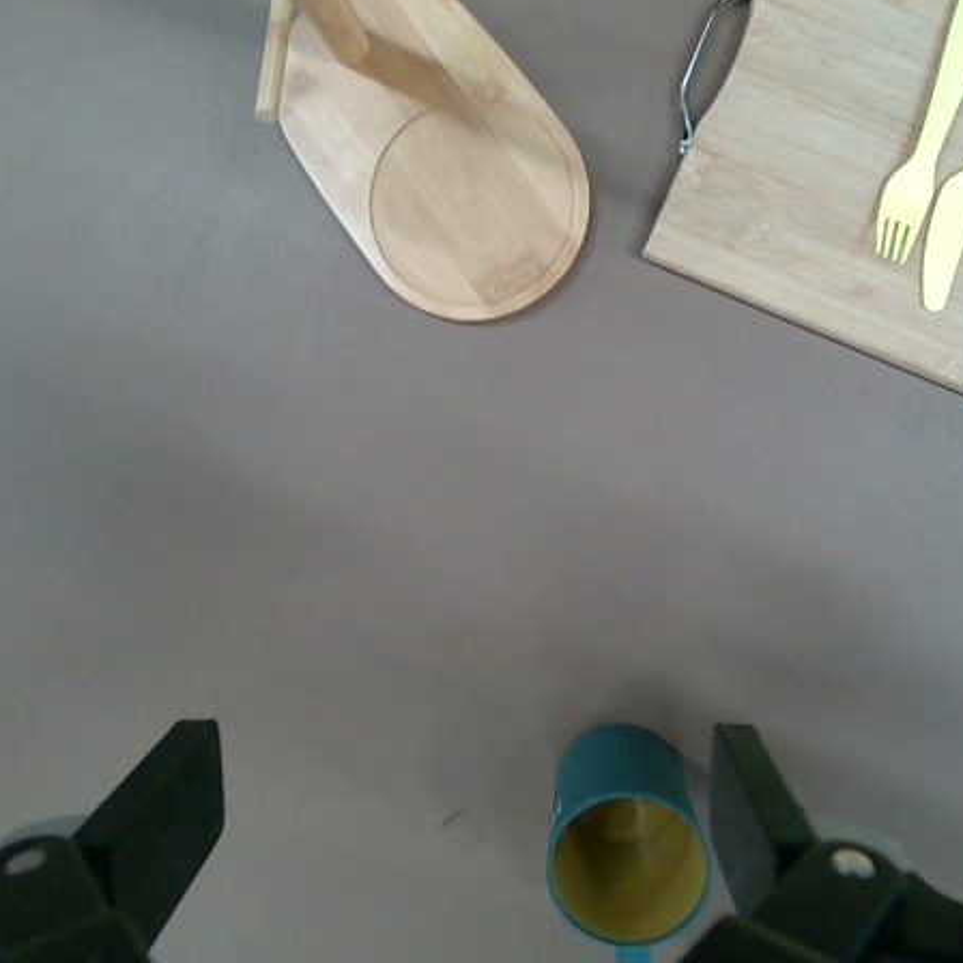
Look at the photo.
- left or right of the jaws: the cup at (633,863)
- Right.
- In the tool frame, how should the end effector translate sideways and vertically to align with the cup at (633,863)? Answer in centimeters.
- Right by 7.4 cm / down by 19.0 cm.
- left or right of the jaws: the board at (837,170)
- Right.
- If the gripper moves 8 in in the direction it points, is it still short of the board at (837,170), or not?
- Yep.
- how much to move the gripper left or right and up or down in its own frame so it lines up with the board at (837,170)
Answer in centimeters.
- Right by 18.7 cm / up by 19.4 cm.
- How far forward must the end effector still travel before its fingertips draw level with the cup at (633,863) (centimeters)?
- Roughly 28.3 cm.
